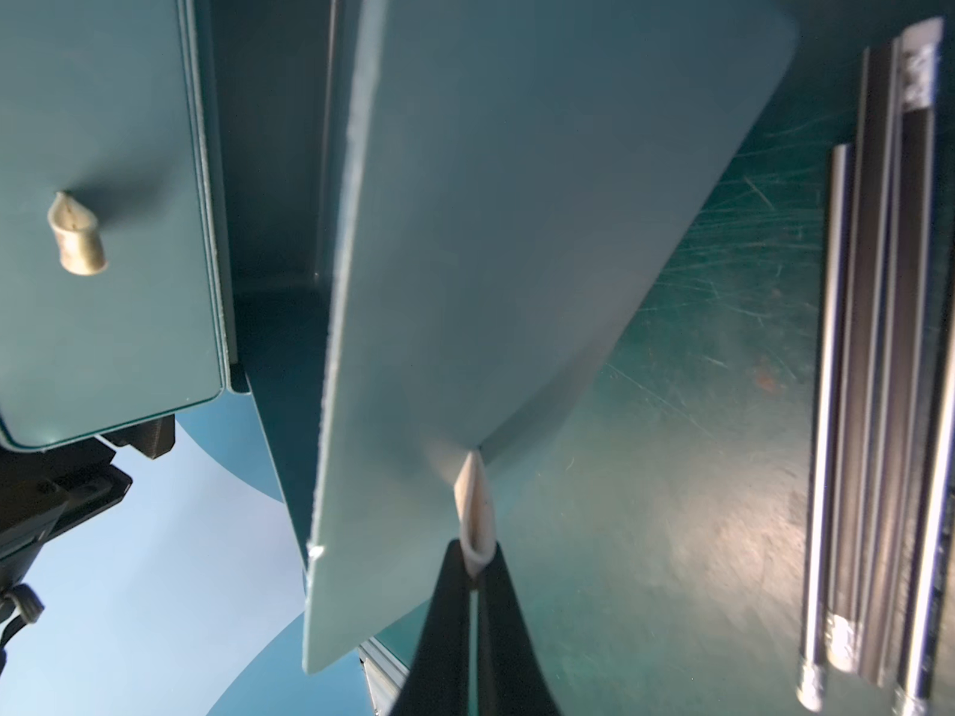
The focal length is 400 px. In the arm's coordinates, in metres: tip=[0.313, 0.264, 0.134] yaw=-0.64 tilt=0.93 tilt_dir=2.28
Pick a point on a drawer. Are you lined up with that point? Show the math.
Drawer: at (40, 98)
Spot straight below the gripper: (709, 426)
Offset right in the picture ≈ -0.103 m
Offset up in the picture ≈ 0.103 m
Picture right, in the arm's axes = (cos(yaw), sin(yaw)) = (cos(-0.64), sin(-0.64)) = (0.802, -0.597)
Picture up, in the arm's axes = (-sin(yaw), cos(yaw)) = (0.597, 0.802)
Move = offset right · picture right + offset up · picture up = -0.103 · (0.802, -0.597) + 0.103 · (0.597, 0.802) = (-0.021, 0.144) m
New position = tip + move = (0.313, 0.264) + (-0.021, 0.144) = (0.292, 0.408) m
Distance to move = √((-0.021)² + 0.144²) = 0.146 m
Lined up (within 0.02 m)? 0.146 ≥ 0.02, so no
